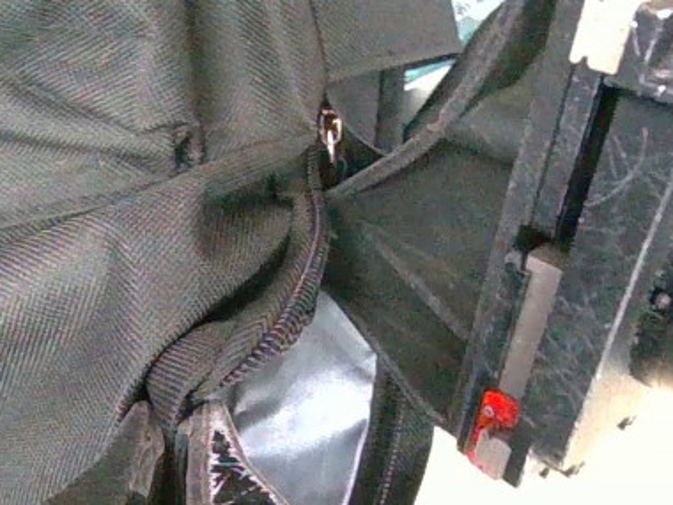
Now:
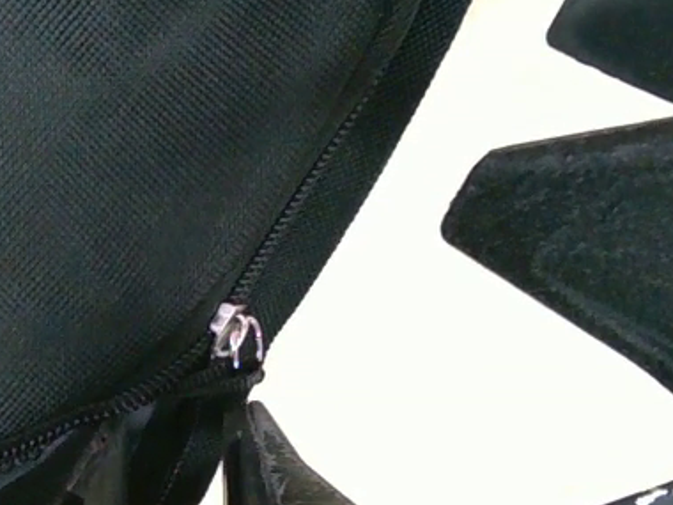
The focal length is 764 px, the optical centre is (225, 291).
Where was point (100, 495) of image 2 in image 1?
on the gripper
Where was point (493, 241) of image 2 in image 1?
moved
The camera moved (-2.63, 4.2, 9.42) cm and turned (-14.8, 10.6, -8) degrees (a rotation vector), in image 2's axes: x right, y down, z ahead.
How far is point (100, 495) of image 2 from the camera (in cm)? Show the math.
In image 1: it moves with the camera, so can't triangulate
Depth ≈ 10.9 cm
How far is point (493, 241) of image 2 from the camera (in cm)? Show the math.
In image 1: it moved, so can't triangulate
Depth ≈ 8.8 cm
